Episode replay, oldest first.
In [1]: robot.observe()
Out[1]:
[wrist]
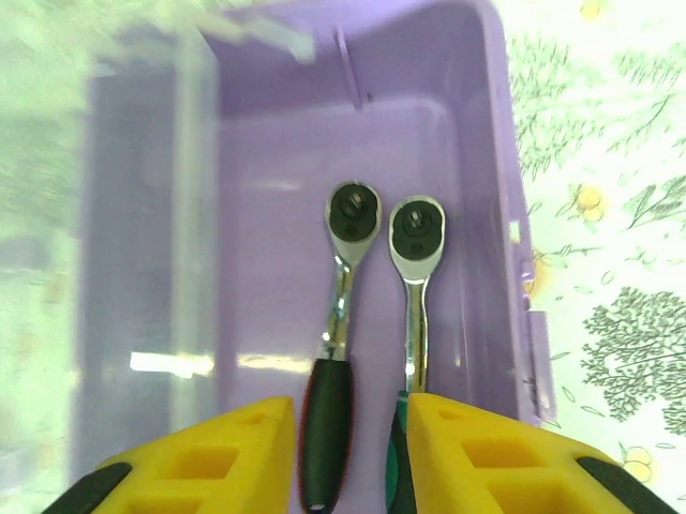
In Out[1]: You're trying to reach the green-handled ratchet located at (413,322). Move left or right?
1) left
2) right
2
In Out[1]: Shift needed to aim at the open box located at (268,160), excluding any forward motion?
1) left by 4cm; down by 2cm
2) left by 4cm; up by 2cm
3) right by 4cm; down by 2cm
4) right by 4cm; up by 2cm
2
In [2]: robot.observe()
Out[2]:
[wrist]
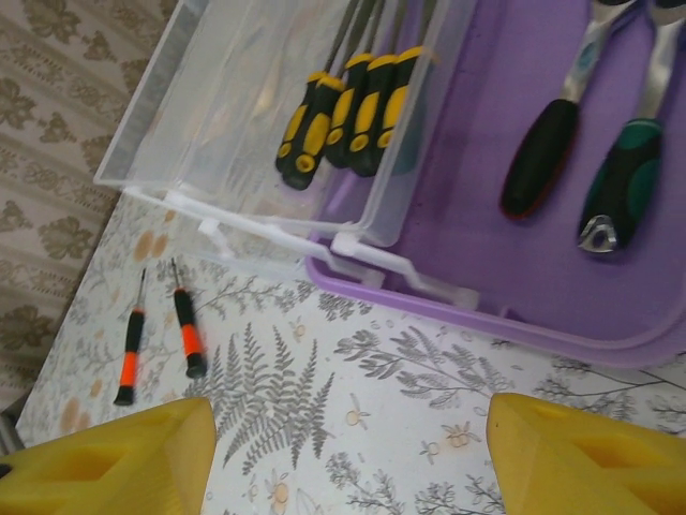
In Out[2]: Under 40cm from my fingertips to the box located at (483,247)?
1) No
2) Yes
2
